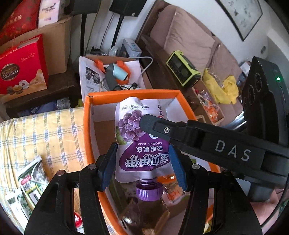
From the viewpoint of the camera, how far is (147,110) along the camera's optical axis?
0.416 ft

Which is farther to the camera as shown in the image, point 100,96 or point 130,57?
point 130,57

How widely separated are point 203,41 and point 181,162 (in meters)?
0.95

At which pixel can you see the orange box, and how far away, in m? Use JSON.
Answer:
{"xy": [86, 126], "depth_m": 0.114}

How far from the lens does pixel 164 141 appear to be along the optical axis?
119 mm

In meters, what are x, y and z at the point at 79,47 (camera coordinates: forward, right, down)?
(0.566, -0.446, -0.475)

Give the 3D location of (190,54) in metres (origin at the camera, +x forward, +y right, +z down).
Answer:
(0.634, 0.324, -0.433)

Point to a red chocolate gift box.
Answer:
(21,68)

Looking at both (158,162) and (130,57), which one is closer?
(158,162)

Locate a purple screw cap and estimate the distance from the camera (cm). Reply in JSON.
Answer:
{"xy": [149, 192], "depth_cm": 9.4}

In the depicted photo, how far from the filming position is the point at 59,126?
15.8 cm

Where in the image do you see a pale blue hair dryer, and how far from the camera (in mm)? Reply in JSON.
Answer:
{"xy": [117, 73], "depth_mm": 486}

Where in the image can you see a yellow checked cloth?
(44, 135)

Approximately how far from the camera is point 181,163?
8.0cm

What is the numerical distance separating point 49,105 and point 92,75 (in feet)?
0.98

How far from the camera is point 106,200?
0.282ft

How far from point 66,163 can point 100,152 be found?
65 millimetres

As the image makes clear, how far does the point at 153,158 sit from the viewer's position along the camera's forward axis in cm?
10.9

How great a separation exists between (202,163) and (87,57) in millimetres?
603

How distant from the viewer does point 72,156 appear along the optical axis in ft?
0.48

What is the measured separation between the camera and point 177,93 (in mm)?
211

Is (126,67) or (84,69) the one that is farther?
(126,67)
